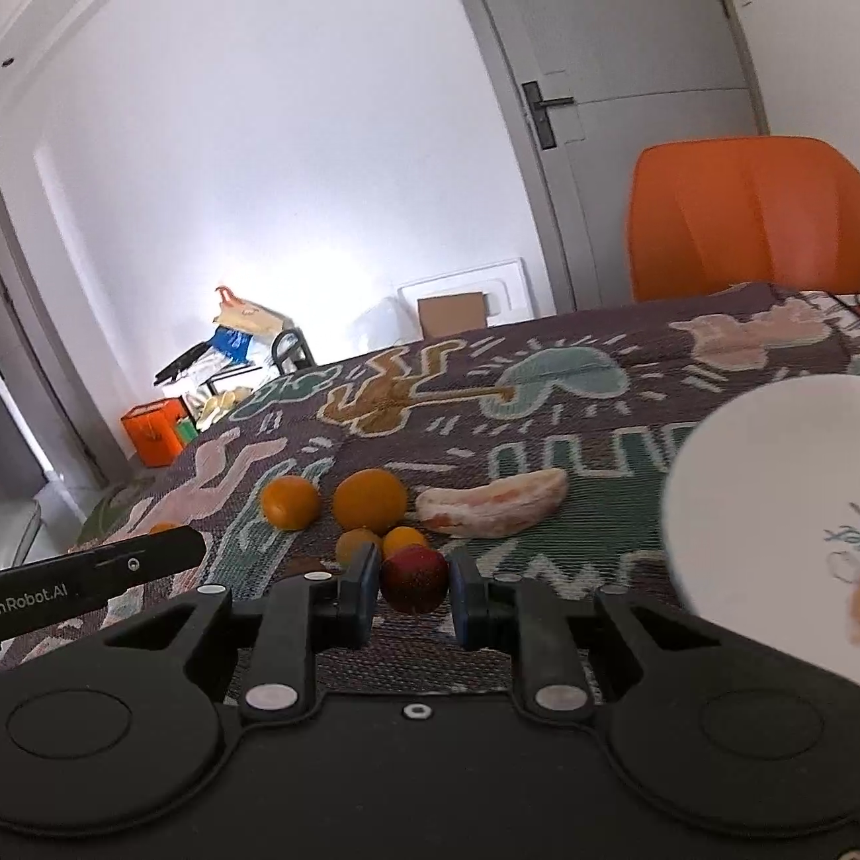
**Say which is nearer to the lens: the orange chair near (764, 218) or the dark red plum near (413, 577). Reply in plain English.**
The dark red plum is closer.

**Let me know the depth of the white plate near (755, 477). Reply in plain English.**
I'd estimate 7.7in.

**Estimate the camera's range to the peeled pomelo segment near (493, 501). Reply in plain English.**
About 9.9in.

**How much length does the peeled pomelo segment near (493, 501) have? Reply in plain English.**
3.2in or so.

